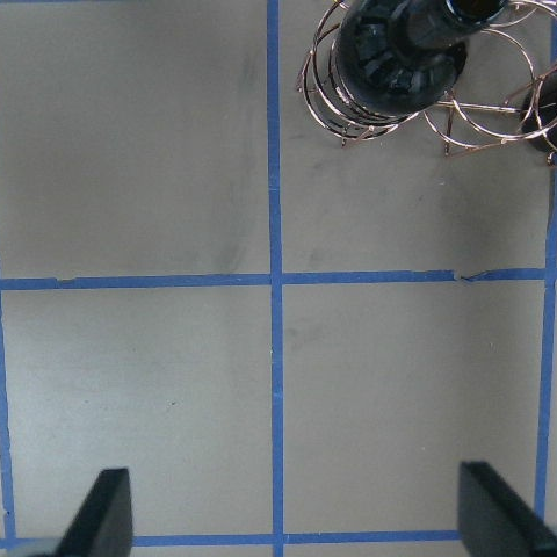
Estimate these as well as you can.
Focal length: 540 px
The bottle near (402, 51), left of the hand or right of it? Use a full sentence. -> To bring the tool in line with the bottle near (402, 51), nudge it right.
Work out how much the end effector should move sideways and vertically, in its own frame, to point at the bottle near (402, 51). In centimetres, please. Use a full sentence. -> The in-plane displacement from the gripper axis to the bottle near (402, 51) amounts to 6.2 cm to the right and 16.0 cm up.
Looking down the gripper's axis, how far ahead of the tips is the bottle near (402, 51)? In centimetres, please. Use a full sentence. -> The forward offset of the bottle near (402, 51) from the gripper's fingertips along the gripper's pointing direction is 11.8 cm.
